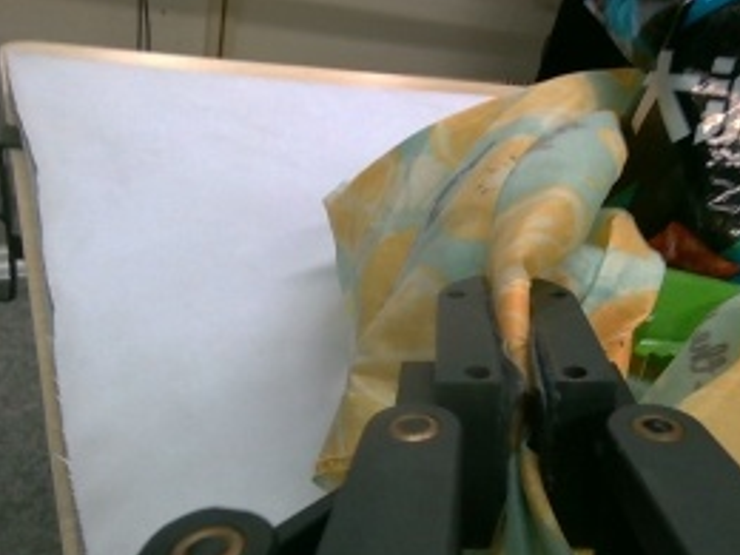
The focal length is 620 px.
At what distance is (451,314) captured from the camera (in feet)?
0.315

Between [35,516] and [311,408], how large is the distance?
79.9cm

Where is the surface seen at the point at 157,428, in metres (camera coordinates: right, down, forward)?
(-0.069, 0.050, 0.210)

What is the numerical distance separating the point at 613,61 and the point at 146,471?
1514 millimetres

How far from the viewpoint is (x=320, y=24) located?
1.626m

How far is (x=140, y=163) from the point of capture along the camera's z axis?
33.0 cm

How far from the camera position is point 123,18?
1.414 meters

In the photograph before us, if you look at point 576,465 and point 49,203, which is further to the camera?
point 49,203

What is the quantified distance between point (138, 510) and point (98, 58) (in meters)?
0.376

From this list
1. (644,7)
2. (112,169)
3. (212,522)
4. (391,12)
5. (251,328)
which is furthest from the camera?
(391,12)

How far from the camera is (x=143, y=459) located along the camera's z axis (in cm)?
20.0

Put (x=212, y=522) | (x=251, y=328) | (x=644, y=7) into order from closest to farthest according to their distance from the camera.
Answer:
(x=212, y=522), (x=644, y=7), (x=251, y=328)

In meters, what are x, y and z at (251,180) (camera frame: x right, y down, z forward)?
(-0.062, -0.052, 0.342)

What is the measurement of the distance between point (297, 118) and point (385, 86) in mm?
162

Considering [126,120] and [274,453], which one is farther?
[126,120]

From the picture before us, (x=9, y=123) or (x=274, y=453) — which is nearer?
(x=274, y=453)

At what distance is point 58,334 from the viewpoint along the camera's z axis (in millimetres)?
231

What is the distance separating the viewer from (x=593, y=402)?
0.250ft

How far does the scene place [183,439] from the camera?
0.208 meters

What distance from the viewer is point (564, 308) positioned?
0.315 ft

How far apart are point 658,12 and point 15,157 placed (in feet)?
1.008

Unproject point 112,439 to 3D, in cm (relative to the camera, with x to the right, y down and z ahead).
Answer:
(-8.0, 5.1, 20.3)

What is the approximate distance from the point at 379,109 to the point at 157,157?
7.29 inches
